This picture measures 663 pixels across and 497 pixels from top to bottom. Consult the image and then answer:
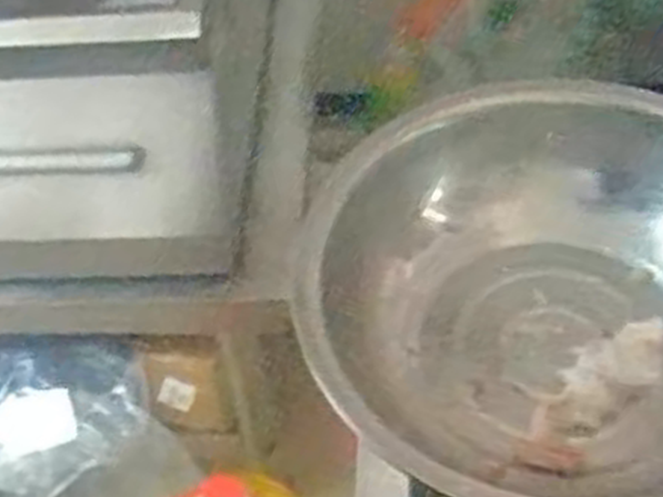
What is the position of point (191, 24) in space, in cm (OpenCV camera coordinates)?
(-11.4, -18.1, 83.7)

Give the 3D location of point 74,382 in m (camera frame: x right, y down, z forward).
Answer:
(-0.305, 0.160, 1.229)

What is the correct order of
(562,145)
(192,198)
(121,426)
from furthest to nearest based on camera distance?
(121,426)
(192,198)
(562,145)

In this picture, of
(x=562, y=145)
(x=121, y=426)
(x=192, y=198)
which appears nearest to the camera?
(x=562, y=145)

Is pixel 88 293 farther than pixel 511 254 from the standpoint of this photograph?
Yes

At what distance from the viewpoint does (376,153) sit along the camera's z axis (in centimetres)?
61.0

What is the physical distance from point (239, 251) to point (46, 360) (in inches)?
16.48

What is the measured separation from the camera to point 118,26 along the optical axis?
859 millimetres

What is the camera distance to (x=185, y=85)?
0.876 m

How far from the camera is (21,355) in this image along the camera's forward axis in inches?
48.55

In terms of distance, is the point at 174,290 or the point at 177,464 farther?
the point at 177,464

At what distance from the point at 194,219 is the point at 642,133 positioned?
45.2 cm

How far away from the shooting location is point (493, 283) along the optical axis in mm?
607

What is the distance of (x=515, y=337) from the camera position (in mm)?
589

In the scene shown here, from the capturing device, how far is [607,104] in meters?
0.584

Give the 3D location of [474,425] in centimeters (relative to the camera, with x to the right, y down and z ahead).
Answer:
(7.6, 9.4, 55.1)

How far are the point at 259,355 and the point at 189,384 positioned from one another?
0.381ft

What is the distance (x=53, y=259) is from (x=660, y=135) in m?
0.602

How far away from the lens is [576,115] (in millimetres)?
588

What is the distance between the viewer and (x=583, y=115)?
58.8cm

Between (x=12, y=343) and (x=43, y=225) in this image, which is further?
(x=12, y=343)

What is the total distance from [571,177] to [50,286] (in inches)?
23.14

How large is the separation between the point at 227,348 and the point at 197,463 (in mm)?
201
